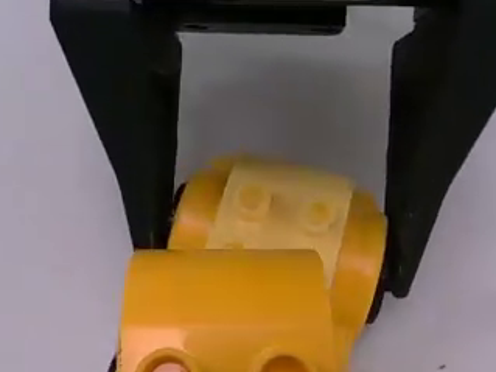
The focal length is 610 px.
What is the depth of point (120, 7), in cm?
13.0
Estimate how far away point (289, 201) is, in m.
0.150
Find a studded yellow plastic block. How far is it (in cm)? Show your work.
Location: (246, 204)
Edges: (199, 174), (373, 291)
Apparent size = √((373 − 199)² + (291 − 174)²) = 210 px
Physical size ≈ 5.2 cm
Depth = focal length × physical size ÷ apparent size = 610 × 5.2 ÷ 210 = 15.1 cm
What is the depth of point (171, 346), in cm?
8.7
